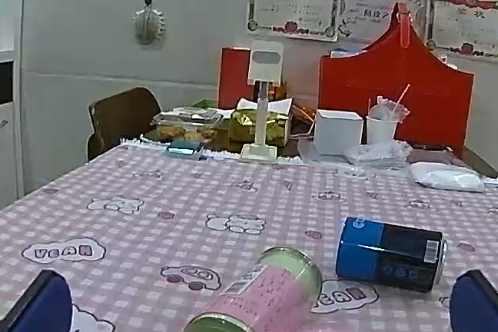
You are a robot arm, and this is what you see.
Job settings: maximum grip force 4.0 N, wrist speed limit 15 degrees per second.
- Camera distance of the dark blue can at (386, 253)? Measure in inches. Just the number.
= 18.3
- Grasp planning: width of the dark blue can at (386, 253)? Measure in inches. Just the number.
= 2.6
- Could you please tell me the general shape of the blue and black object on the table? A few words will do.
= Cylindrical
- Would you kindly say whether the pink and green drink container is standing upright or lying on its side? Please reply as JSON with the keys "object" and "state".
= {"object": "pink and green drink container", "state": "lying on its side"}
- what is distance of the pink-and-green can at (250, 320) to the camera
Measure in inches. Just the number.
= 12.2
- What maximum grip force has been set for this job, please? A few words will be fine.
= 4.0 N
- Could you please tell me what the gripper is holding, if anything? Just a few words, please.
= Nothing; the gripper is empty
